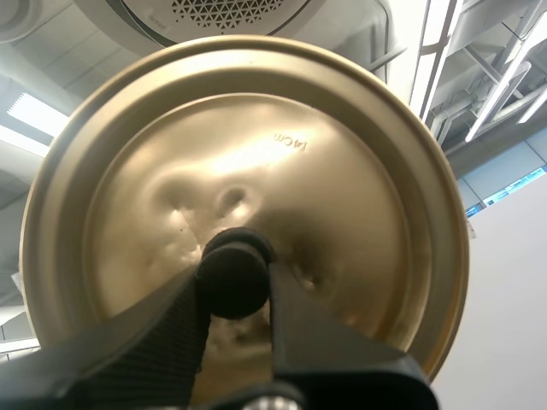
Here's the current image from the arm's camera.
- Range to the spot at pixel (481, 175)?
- The spot at pixel (481, 175) sits about 2.65 m away.
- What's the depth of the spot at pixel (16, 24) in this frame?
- Roughly 0.65 m from the viewpoint.
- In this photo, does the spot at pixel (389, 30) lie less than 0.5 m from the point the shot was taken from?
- No.
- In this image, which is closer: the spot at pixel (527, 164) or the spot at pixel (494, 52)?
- The spot at pixel (494, 52) is nearer.
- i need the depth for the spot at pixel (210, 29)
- That's 0.61 m.
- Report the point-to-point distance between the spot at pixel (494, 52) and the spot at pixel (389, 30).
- ~0.96 m
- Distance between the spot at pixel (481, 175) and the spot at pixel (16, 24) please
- I get 2.93 m.
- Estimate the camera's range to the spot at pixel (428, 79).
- The spot at pixel (428, 79) sits about 1.25 m away.
